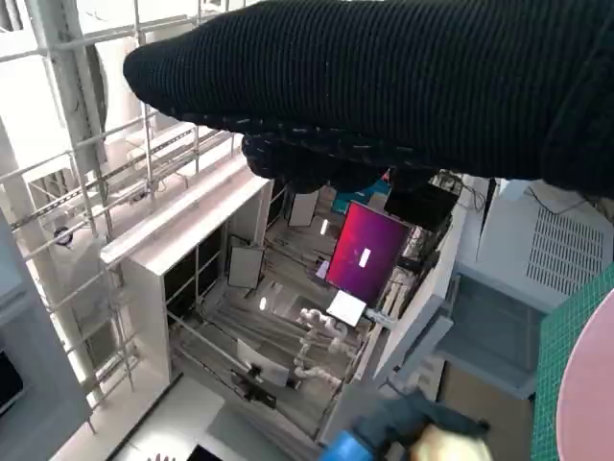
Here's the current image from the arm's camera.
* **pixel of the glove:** (384,87)
